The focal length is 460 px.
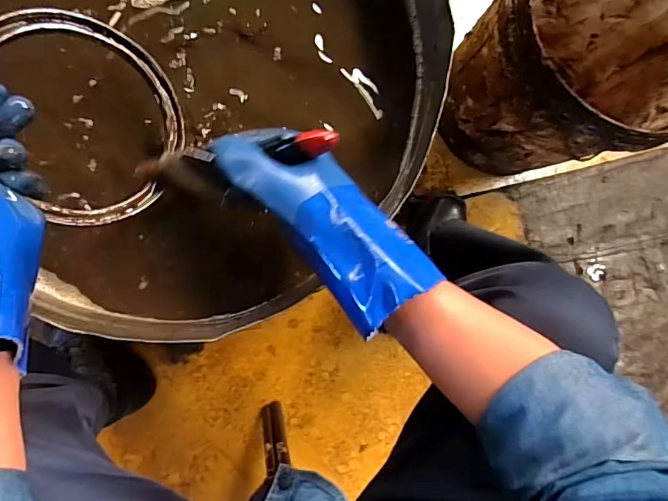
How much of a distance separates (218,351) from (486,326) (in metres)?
0.523

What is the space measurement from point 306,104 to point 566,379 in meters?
0.354

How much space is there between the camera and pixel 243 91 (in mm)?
471

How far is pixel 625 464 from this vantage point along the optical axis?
0.273 metres

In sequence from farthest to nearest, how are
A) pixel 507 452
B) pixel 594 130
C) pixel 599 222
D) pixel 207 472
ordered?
pixel 599 222
pixel 207 472
pixel 594 130
pixel 507 452

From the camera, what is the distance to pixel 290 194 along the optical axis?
35.6cm

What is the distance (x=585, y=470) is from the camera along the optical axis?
0.277 meters

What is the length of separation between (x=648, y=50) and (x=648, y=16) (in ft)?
0.152

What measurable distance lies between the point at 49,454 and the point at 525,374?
13.93 inches

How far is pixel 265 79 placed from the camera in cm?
47.8

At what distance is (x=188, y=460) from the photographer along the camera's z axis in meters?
0.740

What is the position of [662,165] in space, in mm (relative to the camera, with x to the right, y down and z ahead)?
(580, -153, 825)

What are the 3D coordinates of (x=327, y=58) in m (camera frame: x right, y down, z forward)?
(-0.008, -0.213, 0.496)

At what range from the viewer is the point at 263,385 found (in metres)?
0.768

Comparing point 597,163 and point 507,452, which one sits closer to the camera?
point 507,452

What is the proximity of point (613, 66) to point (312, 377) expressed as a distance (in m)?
0.704

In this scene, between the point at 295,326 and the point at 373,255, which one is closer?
the point at 373,255

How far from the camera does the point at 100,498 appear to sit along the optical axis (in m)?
0.358

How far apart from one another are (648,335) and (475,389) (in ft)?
2.169

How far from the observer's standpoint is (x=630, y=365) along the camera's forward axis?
32.38 inches

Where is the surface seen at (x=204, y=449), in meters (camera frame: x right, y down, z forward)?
(-0.214, 0.325, 0.749)

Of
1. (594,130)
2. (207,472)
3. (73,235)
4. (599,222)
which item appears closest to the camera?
(73,235)
